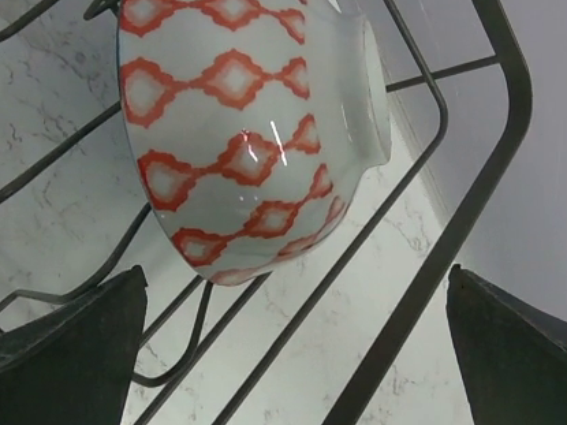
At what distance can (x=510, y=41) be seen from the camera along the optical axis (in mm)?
202

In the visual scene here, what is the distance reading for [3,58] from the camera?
20.0cm

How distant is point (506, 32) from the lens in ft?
0.66

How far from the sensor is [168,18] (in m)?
0.14

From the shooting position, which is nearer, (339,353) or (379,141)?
(379,141)

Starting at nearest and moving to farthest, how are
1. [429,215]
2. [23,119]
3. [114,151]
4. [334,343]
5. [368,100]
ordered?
[368,100]
[23,119]
[114,151]
[334,343]
[429,215]

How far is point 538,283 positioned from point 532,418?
0.36m

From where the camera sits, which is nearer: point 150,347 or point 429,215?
point 150,347

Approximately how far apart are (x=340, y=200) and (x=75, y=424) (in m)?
0.09

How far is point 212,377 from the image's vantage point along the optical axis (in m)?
0.25

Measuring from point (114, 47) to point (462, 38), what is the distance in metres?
0.23

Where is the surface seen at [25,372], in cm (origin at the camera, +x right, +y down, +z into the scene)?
(-4.1, 2.6, 8.6)

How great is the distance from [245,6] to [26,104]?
106 millimetres

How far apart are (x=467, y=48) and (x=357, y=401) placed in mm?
265

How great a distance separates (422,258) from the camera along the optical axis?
1.139 ft

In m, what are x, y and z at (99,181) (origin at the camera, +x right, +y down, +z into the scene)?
(-0.075, -0.013, 0.220)

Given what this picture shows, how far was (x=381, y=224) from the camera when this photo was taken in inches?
12.78

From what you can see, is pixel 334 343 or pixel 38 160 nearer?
pixel 38 160

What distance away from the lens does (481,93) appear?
355 mm

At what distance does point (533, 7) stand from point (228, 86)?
245mm

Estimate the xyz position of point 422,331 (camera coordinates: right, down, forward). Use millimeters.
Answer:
(91, 78, 347)

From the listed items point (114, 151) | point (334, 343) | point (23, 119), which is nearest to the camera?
point (23, 119)

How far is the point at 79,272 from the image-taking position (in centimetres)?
21.5
